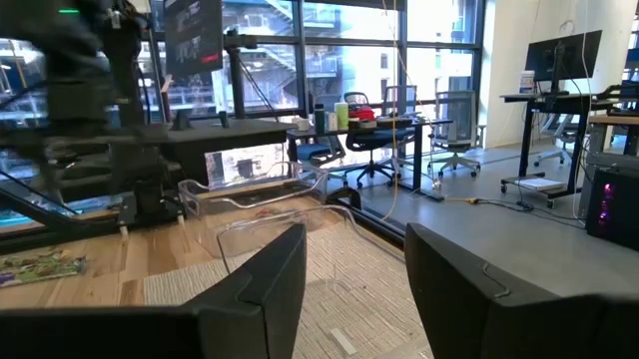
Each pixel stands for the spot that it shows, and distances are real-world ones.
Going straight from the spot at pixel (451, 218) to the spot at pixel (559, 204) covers 107 centimeters.
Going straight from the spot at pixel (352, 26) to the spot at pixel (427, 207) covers 237 centimeters.
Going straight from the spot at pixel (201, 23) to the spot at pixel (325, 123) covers 158 centimeters.
